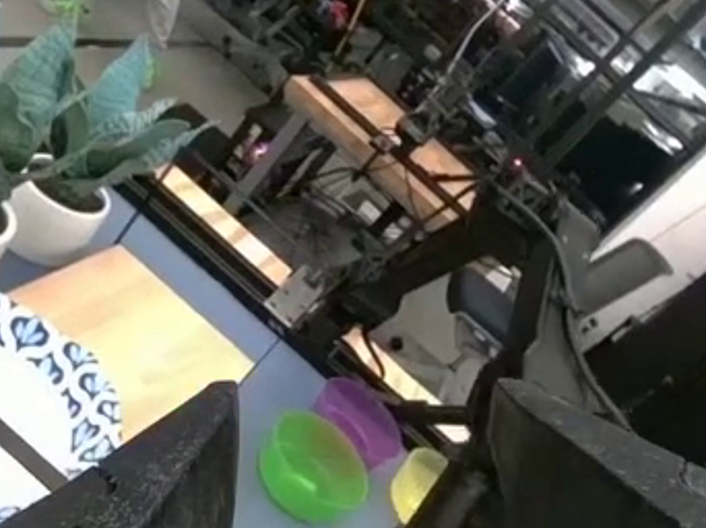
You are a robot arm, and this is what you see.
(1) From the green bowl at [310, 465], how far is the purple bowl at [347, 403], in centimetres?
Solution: 15.6 centimeters
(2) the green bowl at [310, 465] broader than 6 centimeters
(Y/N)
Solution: Y
